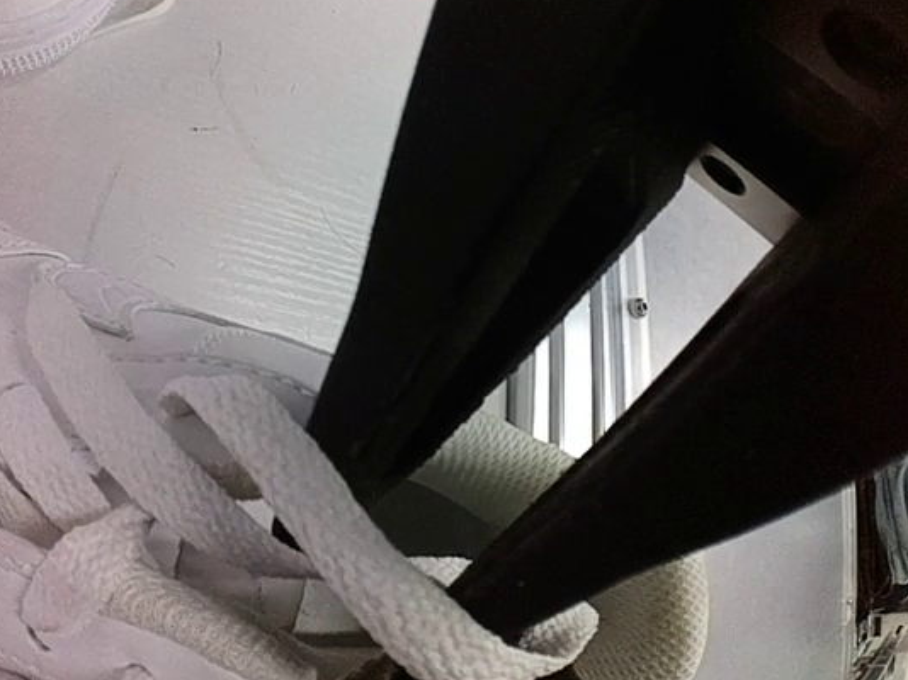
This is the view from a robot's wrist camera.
camera to the shoe at (92, 563) distance pls
(in mm) Just the number.
Answer: 45
Give the horizontal offset in the image from the fingertips to the shoe at (92, 563). (in mm)
Answer: 42 left
